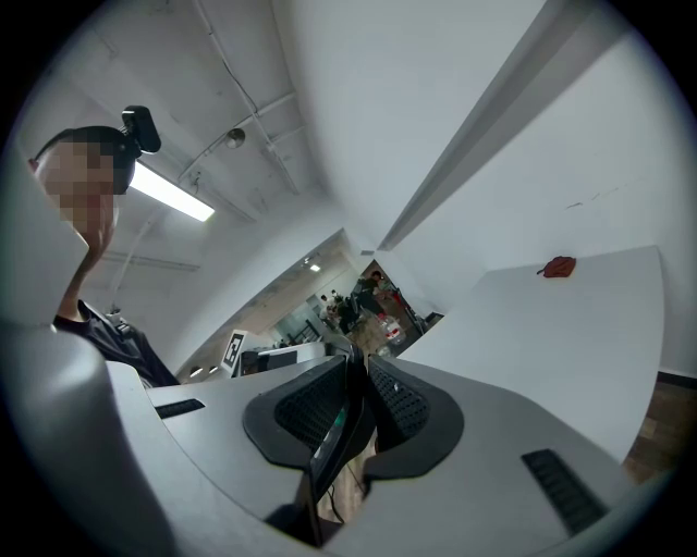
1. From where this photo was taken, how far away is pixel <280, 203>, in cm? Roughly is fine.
It's about 247 cm away.
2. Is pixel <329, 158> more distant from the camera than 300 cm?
no
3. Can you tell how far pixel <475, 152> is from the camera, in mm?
Somewhere near 501 mm.
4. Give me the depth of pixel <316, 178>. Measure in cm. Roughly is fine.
Approximately 245 cm.
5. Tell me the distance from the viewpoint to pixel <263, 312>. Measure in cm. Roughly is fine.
Estimated at 482 cm.
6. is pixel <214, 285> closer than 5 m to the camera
yes
